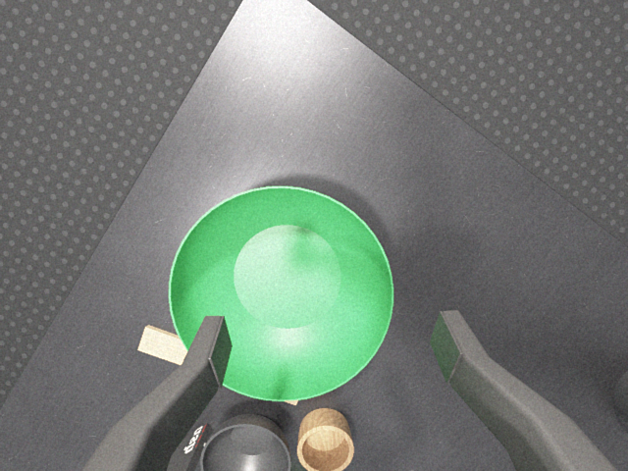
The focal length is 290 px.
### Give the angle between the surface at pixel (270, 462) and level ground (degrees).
44 degrees

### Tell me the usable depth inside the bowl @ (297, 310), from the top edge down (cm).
6.2 centimeters

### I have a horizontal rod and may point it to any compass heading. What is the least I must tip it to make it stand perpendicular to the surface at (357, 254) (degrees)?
43 degrees

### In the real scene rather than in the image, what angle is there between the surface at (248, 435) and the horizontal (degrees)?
0 degrees

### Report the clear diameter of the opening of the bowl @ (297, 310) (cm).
18.7 centimeters

